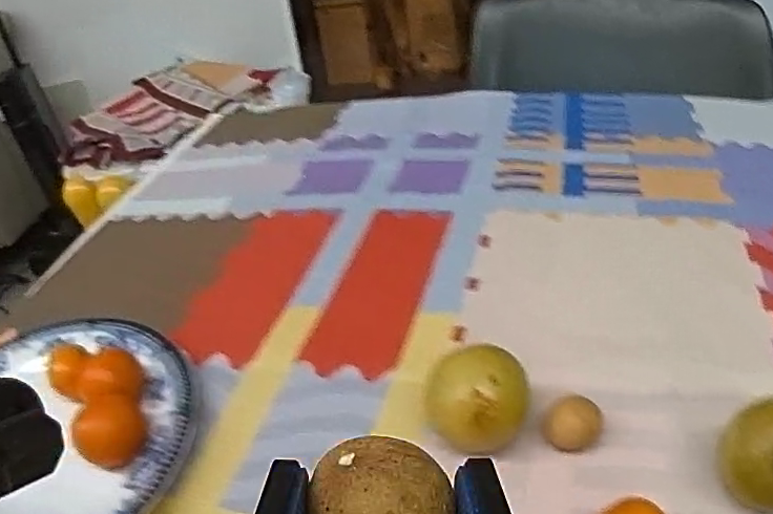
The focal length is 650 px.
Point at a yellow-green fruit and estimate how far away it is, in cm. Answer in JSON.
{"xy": [770, 455], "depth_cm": 22.0}
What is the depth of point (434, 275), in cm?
41.5
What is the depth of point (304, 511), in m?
0.110
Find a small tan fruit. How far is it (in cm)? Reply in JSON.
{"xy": [571, 427], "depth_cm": 27.7}
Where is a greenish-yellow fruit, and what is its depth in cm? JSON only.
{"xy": [478, 389], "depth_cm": 27.1}
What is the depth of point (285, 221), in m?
0.501
